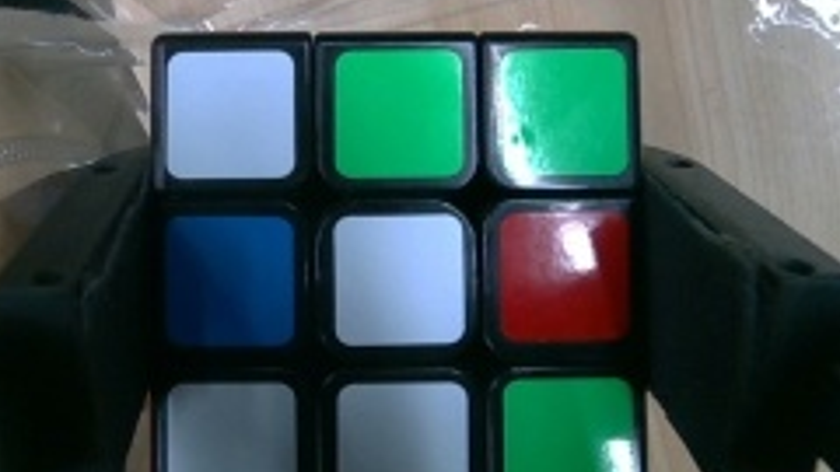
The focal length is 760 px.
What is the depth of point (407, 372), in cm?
8.8
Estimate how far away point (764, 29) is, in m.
0.18
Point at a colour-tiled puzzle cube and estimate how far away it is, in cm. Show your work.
Location: (400, 386)
Opposite edges: (164, 282), (633, 278)
Size in pixels = √((633 − 164)² + (282 − 278)²) = 469 px
True size ≈ 5.5 cm
Distance from the camera = focal length × true size / size in pixels = 760 × 5.5 / 469 = 8.9 cm
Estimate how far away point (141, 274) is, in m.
0.09
